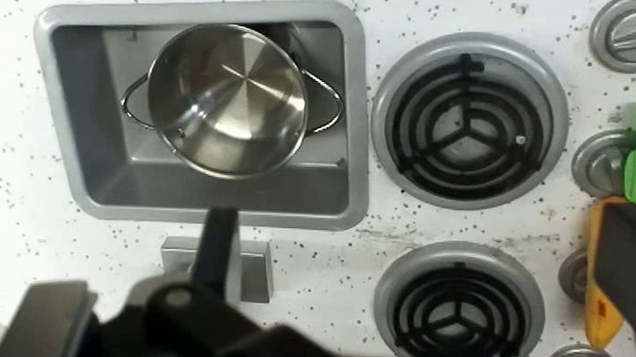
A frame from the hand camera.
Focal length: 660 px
How much depth separates the surface at (521, 88) from the sink near (153, 193)? Give it in centimeters. The sink near (153, 193) is farther by 11.7 centimeters.
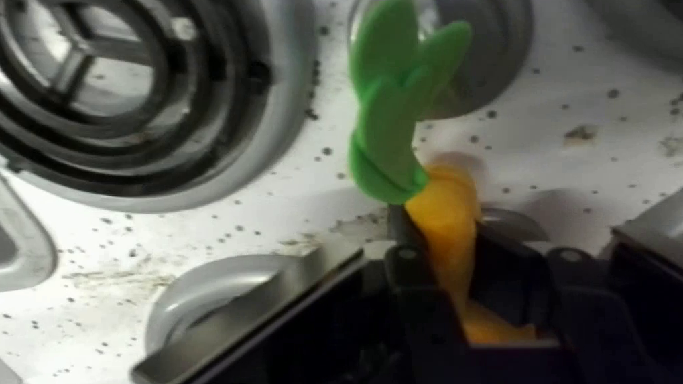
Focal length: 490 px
How much depth separates the elongated yellow-orange toy near (450, 232) from the white speckled countertop near (267, 226)? Give it in centimeters. The white speckled countertop near (267, 226) is farther by 6.5 centimeters.
